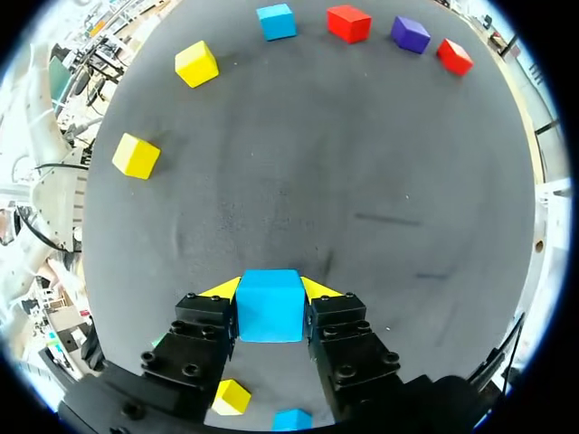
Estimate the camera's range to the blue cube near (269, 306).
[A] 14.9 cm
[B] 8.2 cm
B

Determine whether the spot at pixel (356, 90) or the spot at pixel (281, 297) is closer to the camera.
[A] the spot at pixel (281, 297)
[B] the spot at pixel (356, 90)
A

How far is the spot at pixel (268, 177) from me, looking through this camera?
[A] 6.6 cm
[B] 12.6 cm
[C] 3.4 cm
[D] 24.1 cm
B

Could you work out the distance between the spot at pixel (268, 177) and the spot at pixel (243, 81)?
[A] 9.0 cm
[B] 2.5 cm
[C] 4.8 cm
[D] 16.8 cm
A

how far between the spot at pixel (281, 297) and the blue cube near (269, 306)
0.7 cm

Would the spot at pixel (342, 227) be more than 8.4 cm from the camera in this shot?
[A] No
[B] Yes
B

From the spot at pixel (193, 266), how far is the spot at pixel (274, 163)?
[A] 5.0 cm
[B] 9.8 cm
B

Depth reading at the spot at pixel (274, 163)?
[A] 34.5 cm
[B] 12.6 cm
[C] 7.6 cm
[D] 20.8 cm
B

